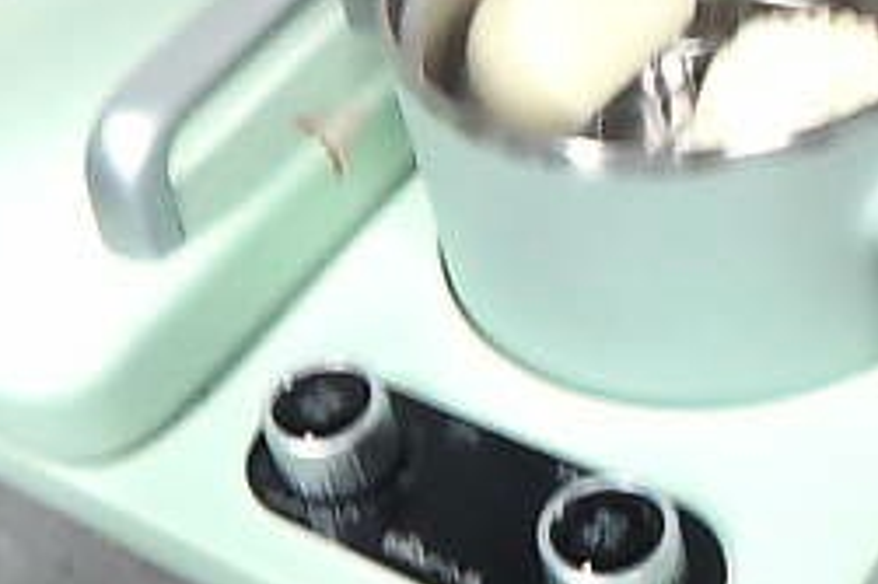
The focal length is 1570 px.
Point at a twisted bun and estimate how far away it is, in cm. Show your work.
Location: (792, 78)
Opposite edges: (690, 123), (876, 26)
Size in pixels = √((876 − 690)² + (123 − 26)²) = 210 px
Physical size ≈ 4.9 cm
Depth = focal length × physical size ÷ size in pixels = 1570 × 4.9 ÷ 210 = 36.6 cm
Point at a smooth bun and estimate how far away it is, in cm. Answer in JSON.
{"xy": [585, 19], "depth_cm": 40.9}
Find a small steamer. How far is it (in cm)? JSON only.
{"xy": [715, 243], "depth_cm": 35.5}
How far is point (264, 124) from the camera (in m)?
0.442
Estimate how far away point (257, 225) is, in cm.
43.7
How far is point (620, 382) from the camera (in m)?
0.401
